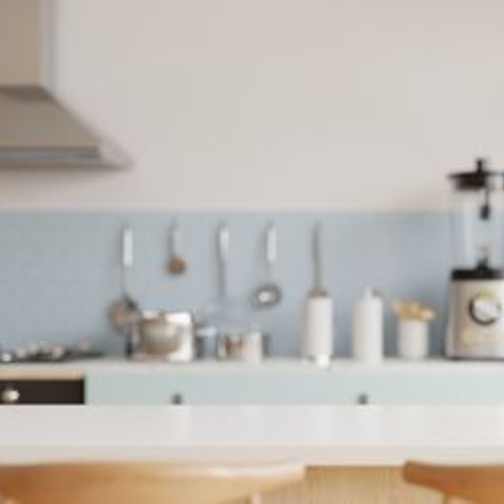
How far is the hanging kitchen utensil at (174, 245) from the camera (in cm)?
489.1
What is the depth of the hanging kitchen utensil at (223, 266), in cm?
490.2
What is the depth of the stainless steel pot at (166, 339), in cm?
455.1
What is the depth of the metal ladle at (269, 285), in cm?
489.1
